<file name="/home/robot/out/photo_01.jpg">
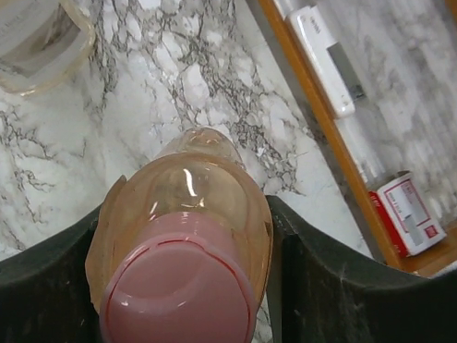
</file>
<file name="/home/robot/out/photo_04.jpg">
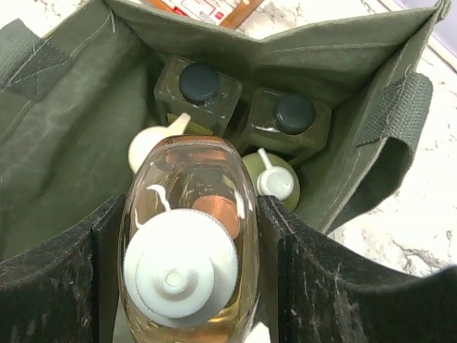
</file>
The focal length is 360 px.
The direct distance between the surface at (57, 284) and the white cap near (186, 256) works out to 3.5 cm.
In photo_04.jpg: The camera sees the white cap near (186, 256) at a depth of 9.8 cm.
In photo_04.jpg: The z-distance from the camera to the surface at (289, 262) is 9.2 cm.
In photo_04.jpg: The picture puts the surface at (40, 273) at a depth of 7.1 cm.
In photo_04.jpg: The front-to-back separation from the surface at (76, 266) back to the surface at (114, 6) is 13.3 cm.
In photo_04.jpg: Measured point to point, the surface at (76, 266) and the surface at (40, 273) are 1.2 cm apart.
